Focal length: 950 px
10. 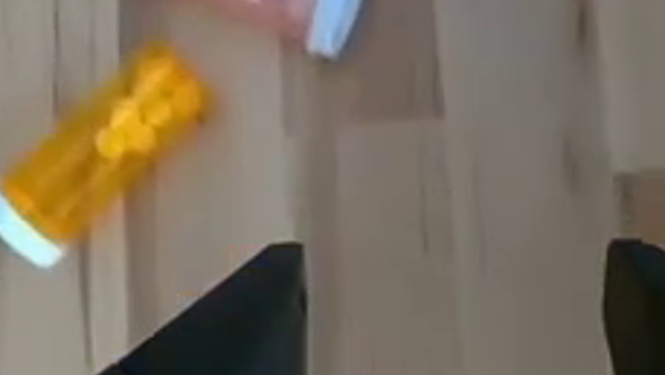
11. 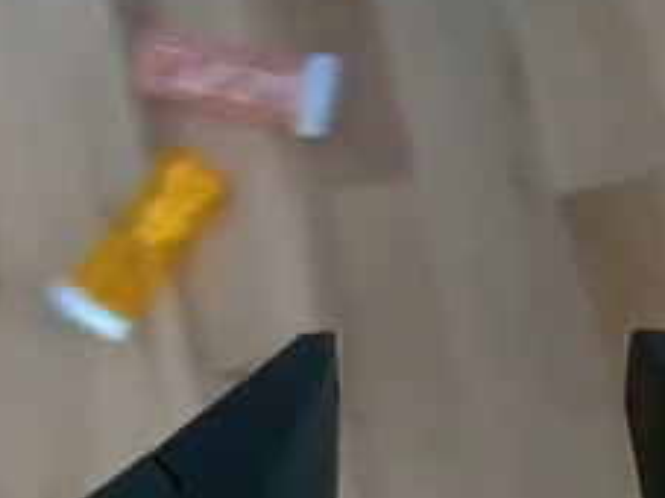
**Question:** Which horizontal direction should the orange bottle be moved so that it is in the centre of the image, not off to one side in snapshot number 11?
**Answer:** right

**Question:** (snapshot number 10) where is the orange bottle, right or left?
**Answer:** left

